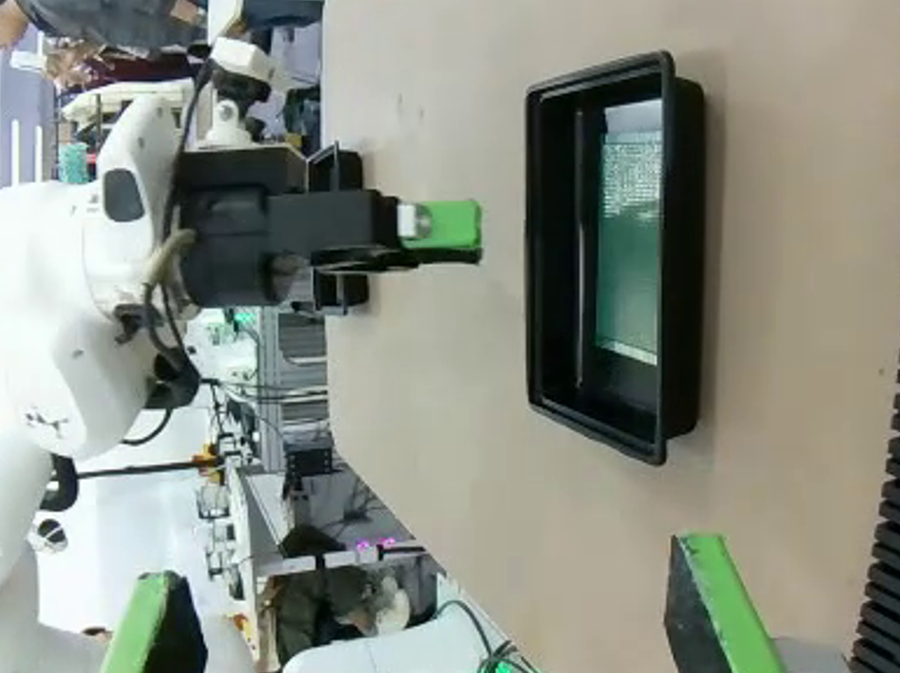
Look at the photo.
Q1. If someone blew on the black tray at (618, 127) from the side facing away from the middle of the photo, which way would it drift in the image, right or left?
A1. left

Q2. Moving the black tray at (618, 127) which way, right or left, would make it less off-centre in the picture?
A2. left

